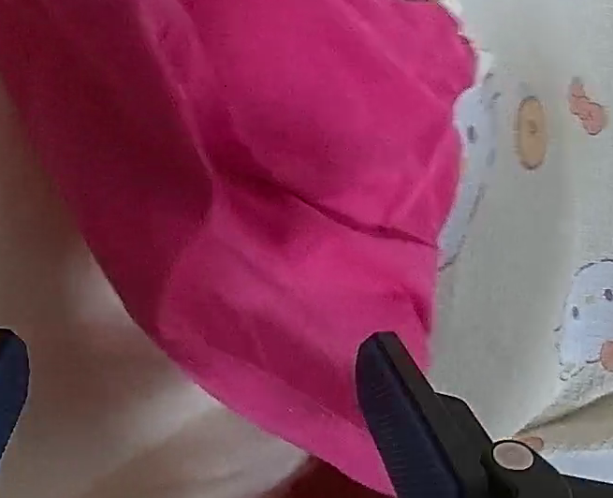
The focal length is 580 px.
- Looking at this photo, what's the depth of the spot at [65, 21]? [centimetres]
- 12 centimetres.
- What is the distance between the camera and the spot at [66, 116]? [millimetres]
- 129 millimetres.
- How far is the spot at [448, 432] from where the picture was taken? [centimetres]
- 9 centimetres.
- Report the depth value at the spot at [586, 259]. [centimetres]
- 45 centimetres.
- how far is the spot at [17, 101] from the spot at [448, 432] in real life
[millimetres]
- 125 millimetres.
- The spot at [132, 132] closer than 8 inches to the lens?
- Yes.
